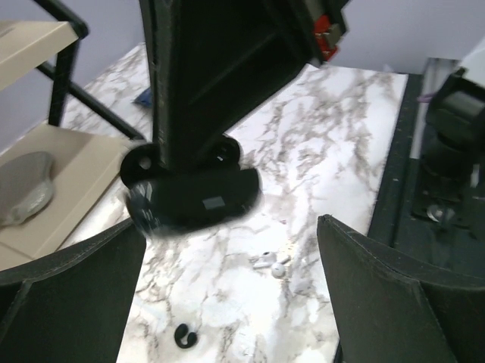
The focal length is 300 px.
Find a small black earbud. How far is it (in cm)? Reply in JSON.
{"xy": [183, 329], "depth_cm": 33.7}
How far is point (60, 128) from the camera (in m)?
0.583
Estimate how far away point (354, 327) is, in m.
0.101
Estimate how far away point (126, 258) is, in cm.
12.3
